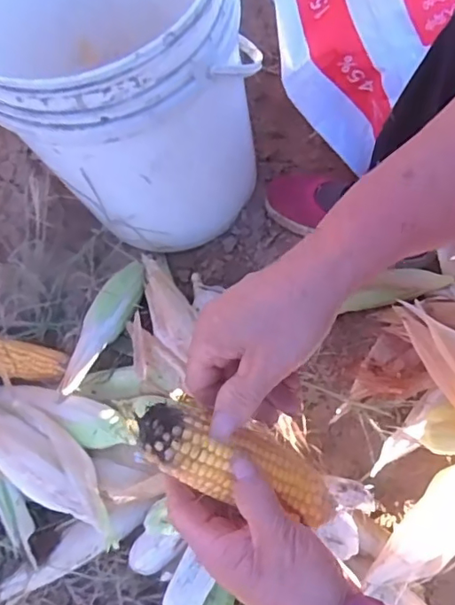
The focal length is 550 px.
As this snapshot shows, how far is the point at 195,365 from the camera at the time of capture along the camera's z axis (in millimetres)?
338

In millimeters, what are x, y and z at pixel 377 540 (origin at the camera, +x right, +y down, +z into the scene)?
(196, 311, 679)

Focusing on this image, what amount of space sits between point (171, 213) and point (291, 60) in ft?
0.810

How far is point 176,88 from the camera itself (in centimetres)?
55.2

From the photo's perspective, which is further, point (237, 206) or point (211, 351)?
point (237, 206)

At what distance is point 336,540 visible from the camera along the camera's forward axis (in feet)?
2.208

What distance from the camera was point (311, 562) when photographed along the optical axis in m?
0.293

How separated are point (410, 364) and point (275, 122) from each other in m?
0.477

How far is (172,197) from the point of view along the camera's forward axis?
71.2cm

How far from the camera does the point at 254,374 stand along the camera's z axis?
1.045 ft

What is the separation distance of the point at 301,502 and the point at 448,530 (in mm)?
410

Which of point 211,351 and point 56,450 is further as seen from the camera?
point 56,450

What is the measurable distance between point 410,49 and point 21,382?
2.217 ft

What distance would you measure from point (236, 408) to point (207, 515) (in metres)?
0.073

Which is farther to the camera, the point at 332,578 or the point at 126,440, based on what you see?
the point at 126,440

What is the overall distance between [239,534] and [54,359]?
0.561m

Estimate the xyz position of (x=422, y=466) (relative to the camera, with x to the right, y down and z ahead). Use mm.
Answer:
(263, 221, 701)

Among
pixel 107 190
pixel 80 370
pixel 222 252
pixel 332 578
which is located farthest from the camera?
pixel 222 252

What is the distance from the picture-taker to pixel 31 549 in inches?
27.80

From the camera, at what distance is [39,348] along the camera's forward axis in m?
0.831

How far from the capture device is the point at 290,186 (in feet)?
2.668

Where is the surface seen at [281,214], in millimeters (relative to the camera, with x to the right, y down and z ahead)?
(82, -126, 809)

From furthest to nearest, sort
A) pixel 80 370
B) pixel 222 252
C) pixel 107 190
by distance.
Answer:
1. pixel 222 252
2. pixel 80 370
3. pixel 107 190
